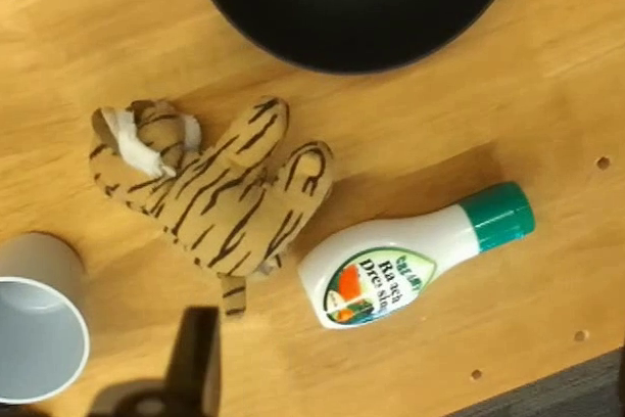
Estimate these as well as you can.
Planning a pinch grasp: is the green cap narrower than the 4.8 centimetres finger gap?
[A] No
[B] Yes
Answer: B
How far does the green cap lie from the point of view of this shot?
[A] 45 centimetres
[B] 25 centimetres
Answer: A
